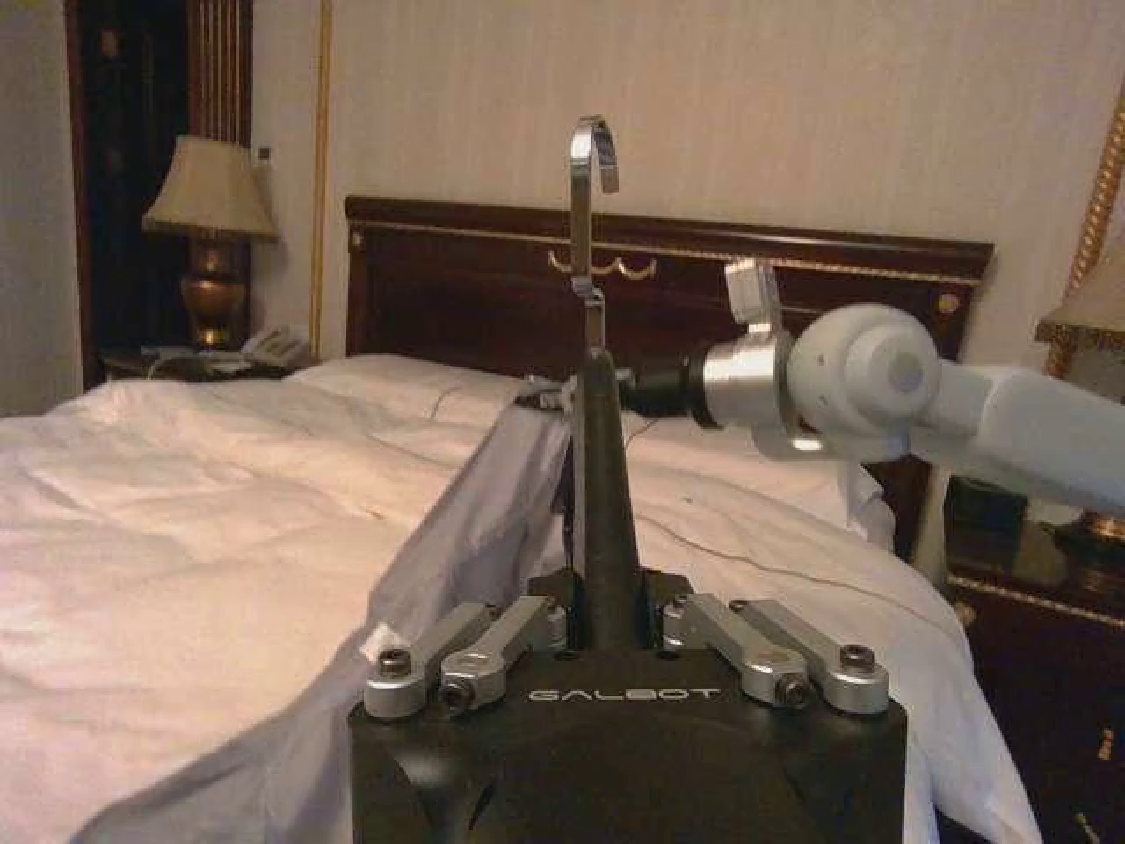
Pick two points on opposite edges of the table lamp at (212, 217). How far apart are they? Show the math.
Real span ≈ 57.2 cm
Endpoints: (184, 299), (237, 146)
Apparent span = √((237 - 184)² + (299 - 146)²) = 162 px
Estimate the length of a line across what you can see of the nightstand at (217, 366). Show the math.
Real span ≈ 61.8 cm
Endpoints: (102, 364), (283, 368)
Apparent span = √((283 - 102)² + (368 - 364)²) = 181 px
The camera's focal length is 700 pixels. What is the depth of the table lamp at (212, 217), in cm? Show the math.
Distance from the camera = focal length × real span / apparent span = 700 × 57.2 / 162 = 247.2 cm
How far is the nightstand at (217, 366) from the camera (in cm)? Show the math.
Distance from the camera = focal length × real span / apparent span = 700 × 61.8 / 181 = 239.0 cm
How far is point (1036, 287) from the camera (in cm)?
160.6
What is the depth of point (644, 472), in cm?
129.1
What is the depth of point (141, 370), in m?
2.237
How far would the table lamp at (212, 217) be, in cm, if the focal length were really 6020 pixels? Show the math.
Distance from the camera = focal length × real span / apparent span = 6020 × 57.2 / 162 = 2125.6 cm
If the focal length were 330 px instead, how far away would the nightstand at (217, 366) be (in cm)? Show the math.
Distance from the camera = focal length × real span / apparent span = 330 × 61.8 / 181 = 112.7 cm
